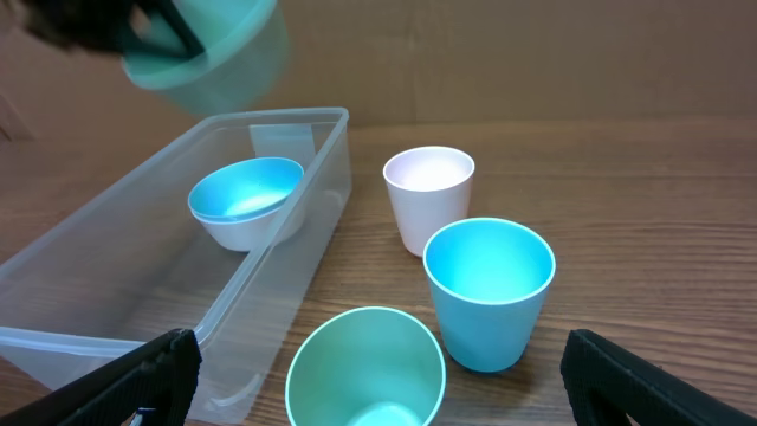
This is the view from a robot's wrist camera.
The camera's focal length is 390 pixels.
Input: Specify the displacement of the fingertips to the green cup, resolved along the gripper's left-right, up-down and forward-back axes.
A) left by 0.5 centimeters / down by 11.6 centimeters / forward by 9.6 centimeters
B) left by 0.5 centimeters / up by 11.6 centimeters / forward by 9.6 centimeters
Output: A)
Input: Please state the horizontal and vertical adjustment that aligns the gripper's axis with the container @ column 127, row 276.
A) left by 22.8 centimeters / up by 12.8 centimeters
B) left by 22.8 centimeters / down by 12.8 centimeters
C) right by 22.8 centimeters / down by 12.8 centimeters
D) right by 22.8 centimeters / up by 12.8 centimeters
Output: B)
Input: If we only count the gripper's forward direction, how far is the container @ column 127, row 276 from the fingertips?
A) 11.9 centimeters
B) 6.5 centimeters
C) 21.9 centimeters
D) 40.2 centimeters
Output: C)
